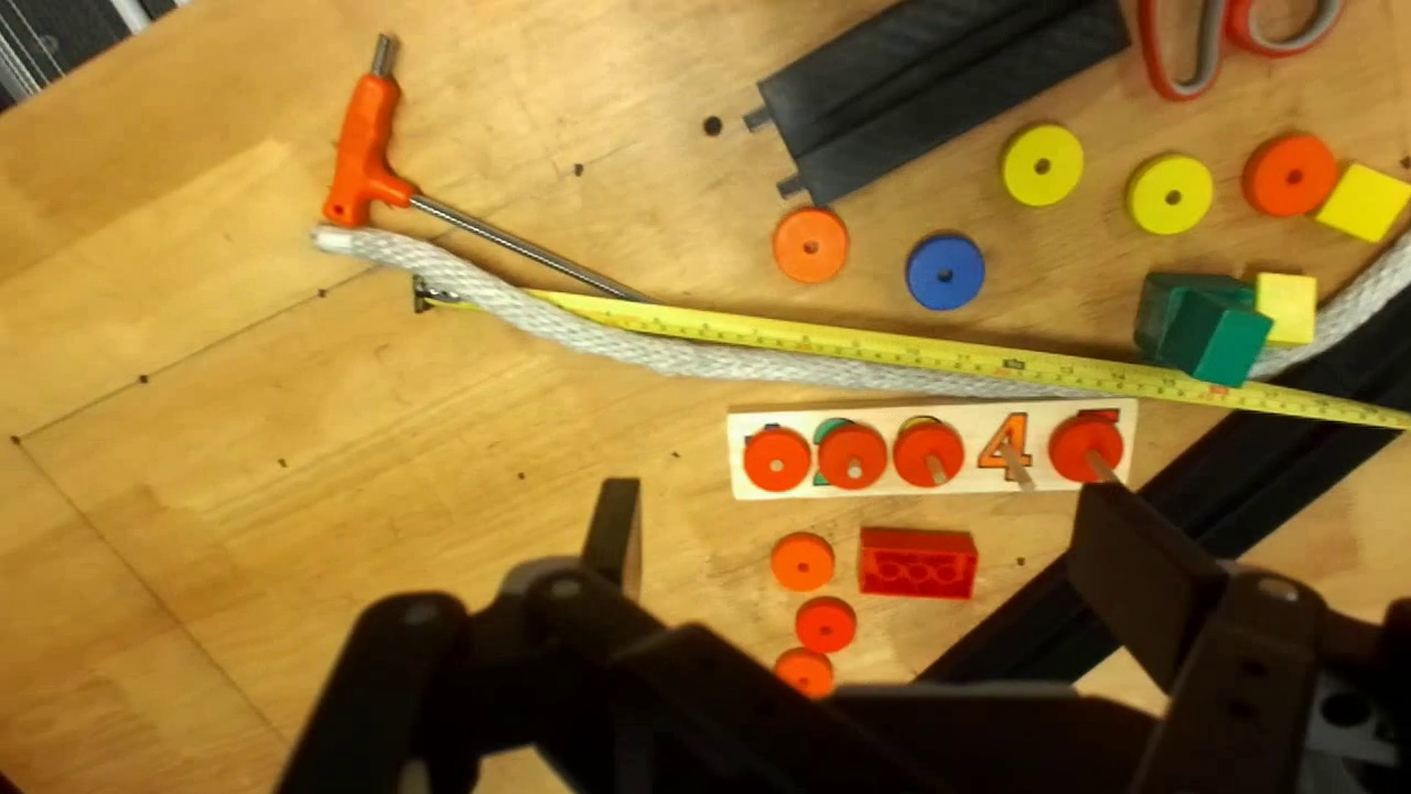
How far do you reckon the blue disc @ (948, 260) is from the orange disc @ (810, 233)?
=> The direct distance between the blue disc @ (948, 260) and the orange disc @ (810, 233) works out to 0.070 m.
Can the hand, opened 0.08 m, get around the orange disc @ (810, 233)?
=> yes
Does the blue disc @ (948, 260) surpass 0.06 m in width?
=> no
